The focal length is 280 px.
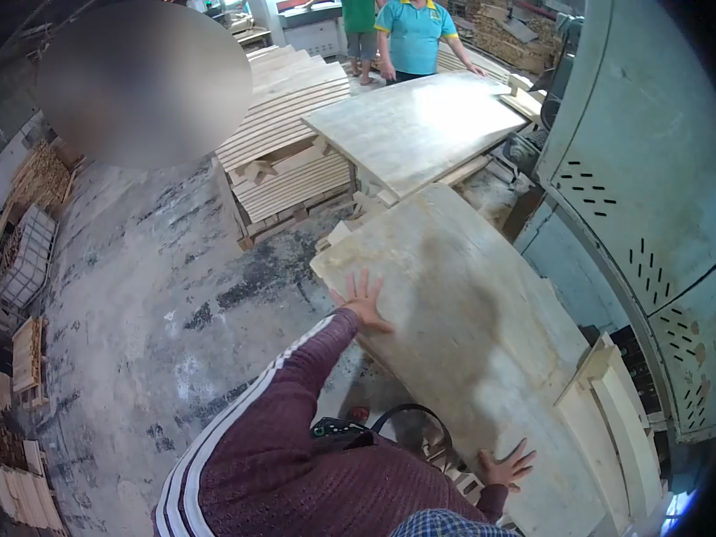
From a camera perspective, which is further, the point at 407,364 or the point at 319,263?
the point at 319,263

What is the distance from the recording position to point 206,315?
147.3 cm

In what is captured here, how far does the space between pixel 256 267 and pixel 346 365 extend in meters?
0.810

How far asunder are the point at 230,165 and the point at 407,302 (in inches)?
42.55

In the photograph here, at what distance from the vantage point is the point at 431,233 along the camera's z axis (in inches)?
28.22

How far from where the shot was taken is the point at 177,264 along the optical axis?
1631 mm

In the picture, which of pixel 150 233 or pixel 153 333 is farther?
pixel 150 233

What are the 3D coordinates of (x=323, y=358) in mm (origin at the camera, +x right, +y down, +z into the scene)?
(-48, 129, 381)

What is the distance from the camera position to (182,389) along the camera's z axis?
1.253 m

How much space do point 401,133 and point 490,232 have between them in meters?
0.470

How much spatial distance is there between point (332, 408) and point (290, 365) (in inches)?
40.74

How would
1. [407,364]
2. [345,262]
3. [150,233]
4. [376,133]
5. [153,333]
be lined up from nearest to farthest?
[407,364] → [345,262] → [376,133] → [153,333] → [150,233]

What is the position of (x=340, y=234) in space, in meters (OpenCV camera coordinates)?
(-0.064, -0.121, 0.986)

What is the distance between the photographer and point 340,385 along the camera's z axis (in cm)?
126.1

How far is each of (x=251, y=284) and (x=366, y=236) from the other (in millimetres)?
1089

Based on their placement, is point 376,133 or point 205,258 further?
point 205,258

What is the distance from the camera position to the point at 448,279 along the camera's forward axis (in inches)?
26.00

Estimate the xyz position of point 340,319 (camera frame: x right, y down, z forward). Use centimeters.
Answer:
(-3.0, 8.9, 47.7)

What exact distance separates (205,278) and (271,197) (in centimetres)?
69.2

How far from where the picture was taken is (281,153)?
135.2 centimetres

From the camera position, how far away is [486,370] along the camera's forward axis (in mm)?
548

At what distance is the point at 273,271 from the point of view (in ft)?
5.251

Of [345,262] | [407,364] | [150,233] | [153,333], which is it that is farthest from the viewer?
[150,233]
